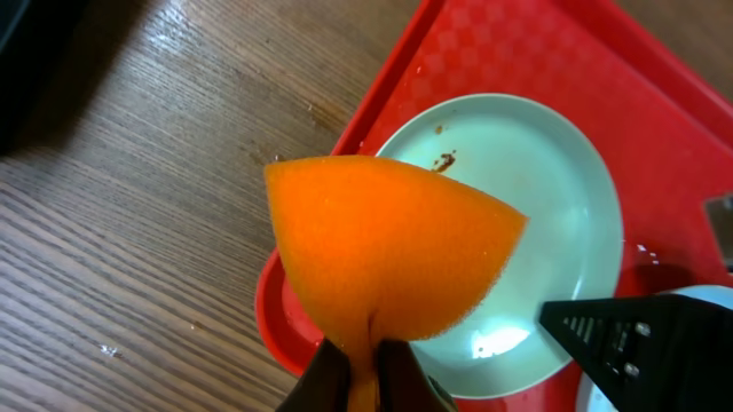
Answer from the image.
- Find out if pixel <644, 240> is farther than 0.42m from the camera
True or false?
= false
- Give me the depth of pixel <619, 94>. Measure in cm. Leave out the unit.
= 26.2
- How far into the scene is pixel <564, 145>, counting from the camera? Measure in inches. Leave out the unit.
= 9.7
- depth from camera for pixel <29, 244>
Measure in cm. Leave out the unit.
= 19.4
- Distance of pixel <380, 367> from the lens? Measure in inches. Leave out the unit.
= 2.7
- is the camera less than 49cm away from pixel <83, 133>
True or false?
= true
